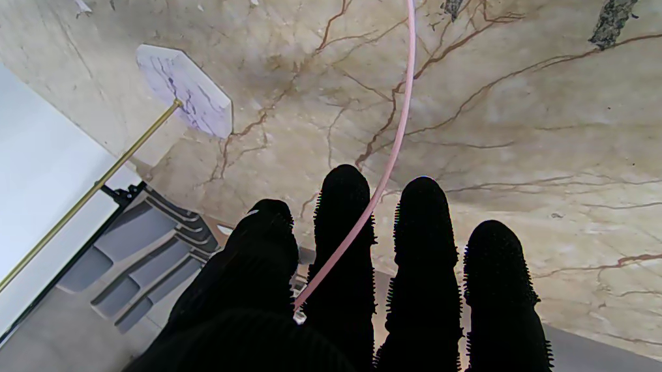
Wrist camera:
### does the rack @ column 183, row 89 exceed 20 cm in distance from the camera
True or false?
true

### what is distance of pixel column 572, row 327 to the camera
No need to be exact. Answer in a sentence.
It's about 32 cm away.

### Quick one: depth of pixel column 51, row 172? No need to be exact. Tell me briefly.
Approximately 127 cm.

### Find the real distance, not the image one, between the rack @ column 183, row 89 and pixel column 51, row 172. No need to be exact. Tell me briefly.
About 131 cm apart.

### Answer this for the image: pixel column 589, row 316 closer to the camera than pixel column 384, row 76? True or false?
false

